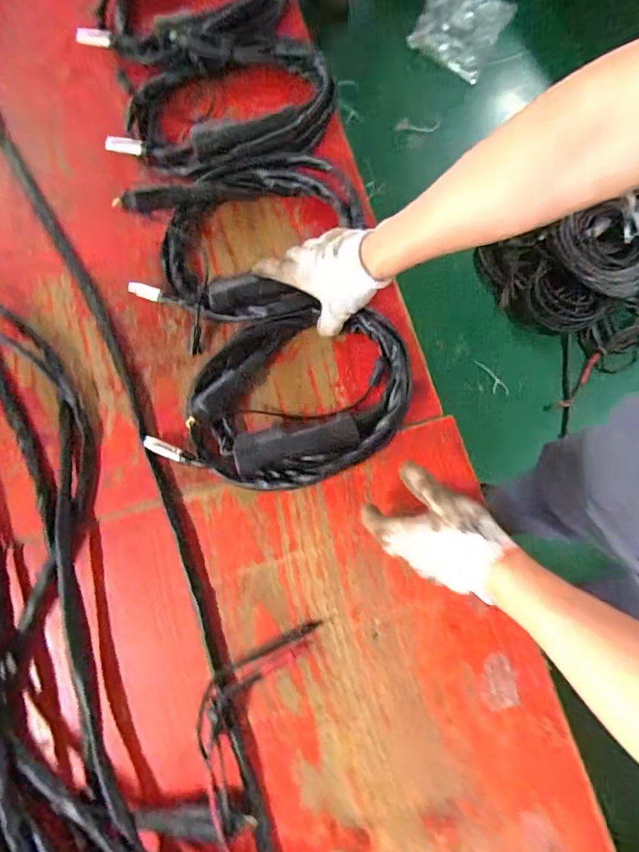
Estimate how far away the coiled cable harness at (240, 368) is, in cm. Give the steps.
Opposite edges: (143, 439), (392, 439)
True span: about 32.0 cm
Apparent span = 392 - 143 = 249 px
Focal length: about 470 px
Depth = focal length * true span / apparent span = 470 * 32.0 / 249 = 60.4 cm
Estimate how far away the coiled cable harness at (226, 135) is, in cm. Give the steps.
Opposite edges: (128, 102), (333, 111)
True span: about 29.4 cm
Apparent span = sqrt((333 - 128)^2 + (111 - 102)^2) = 205 px
Depth = focal length * true span / apparent span = 470 * 29.4 / 205 = 67.4 cm
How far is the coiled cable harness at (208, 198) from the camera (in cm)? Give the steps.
Opposite edges: (164, 277), (355, 189)
True span: about 28.3 cm
Apparent span = sqrt((355 - 164)^2 + (277 - 189)^2) = 210 px
Depth = focal length * true span / apparent span = 470 * 28.3 / 210 = 63.3 cm
